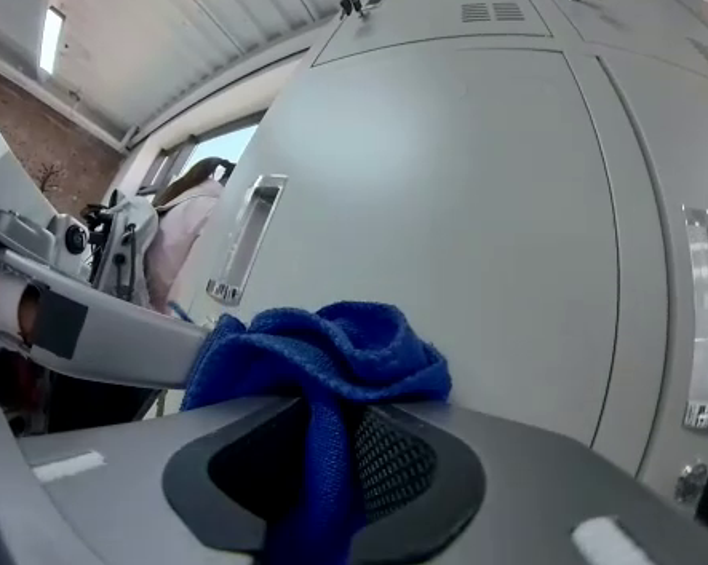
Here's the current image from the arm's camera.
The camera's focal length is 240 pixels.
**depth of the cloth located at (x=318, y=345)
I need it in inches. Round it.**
4 inches

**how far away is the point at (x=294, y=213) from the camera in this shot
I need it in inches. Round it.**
6 inches

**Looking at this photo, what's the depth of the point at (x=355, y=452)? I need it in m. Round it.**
0.09 meters

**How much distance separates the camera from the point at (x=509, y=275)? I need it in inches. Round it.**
4 inches

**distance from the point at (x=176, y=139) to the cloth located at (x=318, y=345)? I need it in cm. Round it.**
357 centimeters

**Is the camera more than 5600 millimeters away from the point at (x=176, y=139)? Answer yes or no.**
No

